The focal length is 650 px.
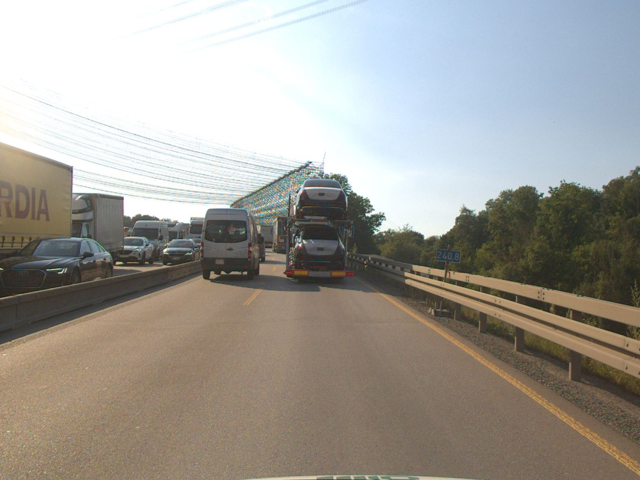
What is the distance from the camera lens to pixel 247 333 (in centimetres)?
1057

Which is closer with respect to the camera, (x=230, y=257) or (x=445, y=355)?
(x=445, y=355)

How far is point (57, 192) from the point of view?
22.8 meters

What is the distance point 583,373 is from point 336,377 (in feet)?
9.63

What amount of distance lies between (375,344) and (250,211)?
56.1 feet

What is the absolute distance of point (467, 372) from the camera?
749 cm

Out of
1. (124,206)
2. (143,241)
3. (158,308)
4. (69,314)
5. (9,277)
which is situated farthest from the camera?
(143,241)

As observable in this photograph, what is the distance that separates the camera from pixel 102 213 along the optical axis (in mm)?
29055

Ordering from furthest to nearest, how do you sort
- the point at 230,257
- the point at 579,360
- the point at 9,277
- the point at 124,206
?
the point at 124,206, the point at 230,257, the point at 9,277, the point at 579,360

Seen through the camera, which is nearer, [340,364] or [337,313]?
[340,364]

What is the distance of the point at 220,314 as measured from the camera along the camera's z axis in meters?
13.3

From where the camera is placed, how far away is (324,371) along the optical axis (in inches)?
294

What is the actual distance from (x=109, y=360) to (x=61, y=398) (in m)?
1.96

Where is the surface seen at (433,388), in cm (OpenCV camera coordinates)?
(119, 148, 676)

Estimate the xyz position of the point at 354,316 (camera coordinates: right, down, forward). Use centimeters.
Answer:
(70, 149, 1325)

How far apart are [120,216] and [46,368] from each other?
25.6m

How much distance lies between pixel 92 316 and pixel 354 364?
6.83 meters

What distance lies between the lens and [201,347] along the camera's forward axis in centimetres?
915

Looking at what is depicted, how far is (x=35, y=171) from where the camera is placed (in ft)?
68.7

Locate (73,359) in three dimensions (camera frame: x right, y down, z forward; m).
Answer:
(-3.14, 1.45, 8.31)

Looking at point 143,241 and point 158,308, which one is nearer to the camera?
point 158,308

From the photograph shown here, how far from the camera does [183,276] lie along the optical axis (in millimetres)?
25587

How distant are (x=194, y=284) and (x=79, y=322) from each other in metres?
10.5
